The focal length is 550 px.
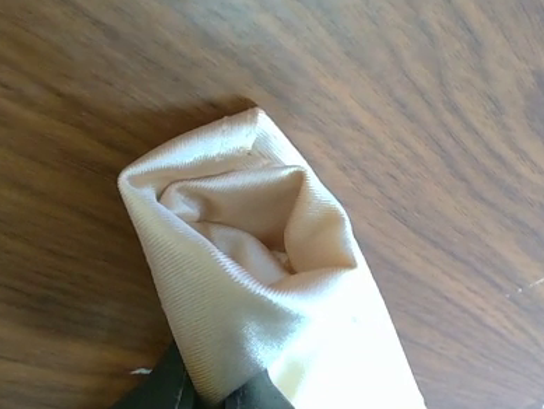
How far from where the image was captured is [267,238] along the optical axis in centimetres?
13.5

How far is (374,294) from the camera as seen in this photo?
17.8cm

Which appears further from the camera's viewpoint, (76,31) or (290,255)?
(290,255)

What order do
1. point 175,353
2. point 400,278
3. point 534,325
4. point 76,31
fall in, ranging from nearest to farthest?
point 76,31, point 175,353, point 400,278, point 534,325

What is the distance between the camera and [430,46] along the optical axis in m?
0.12

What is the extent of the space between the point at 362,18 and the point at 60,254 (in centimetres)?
8.2

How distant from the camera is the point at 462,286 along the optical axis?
0.643 feet

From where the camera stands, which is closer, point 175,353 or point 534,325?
point 175,353

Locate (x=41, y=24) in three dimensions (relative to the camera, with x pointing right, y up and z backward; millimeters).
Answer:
(-38, 29, -91)

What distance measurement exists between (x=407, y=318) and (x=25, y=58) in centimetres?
15.4

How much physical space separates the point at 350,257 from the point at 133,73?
0.07m

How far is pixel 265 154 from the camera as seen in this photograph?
0.399 feet

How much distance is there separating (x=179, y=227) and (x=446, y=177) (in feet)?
0.26

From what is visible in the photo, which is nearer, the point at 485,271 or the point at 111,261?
the point at 111,261

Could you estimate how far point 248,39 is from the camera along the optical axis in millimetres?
106

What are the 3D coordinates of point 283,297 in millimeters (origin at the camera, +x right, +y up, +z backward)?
(2, -20, -116)

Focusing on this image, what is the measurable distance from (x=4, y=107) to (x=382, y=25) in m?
0.07

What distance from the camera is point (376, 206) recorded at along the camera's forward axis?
151 millimetres

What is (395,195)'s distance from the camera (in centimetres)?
15.0

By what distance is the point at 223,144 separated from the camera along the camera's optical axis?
0.377 ft

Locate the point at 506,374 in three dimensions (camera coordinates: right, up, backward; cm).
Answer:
(11.8, -8.5, -27.1)

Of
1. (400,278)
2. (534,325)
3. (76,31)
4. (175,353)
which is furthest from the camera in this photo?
(534,325)

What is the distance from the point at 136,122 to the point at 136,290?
50 mm
